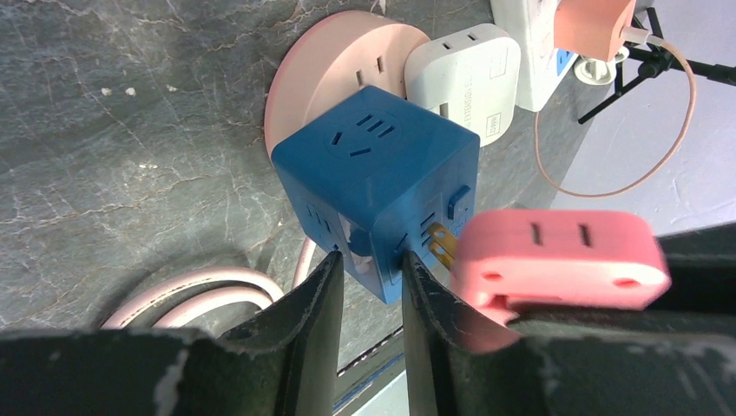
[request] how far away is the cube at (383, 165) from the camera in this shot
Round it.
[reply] 5 inches
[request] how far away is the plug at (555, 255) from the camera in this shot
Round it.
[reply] 4 inches
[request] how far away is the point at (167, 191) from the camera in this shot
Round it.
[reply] 6 inches
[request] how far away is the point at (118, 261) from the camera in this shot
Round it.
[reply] 6 inches
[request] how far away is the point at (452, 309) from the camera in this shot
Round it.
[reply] 3 inches
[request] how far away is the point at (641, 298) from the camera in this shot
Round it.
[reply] 4 inches
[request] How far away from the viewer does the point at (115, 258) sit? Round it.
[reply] 6 inches
